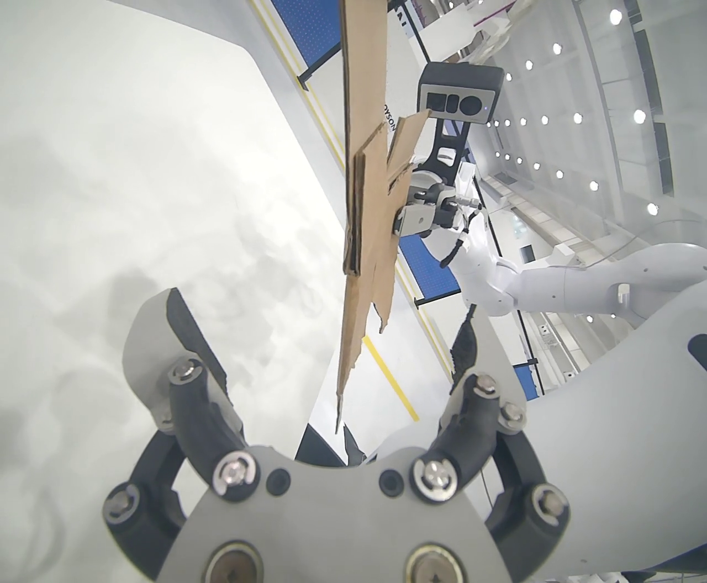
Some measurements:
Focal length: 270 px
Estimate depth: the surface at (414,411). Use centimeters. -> 229cm
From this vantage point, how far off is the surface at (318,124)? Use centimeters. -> 268cm
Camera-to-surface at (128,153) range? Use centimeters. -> 26cm
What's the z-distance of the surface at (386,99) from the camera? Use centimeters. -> 243cm
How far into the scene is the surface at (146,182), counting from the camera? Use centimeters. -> 27cm
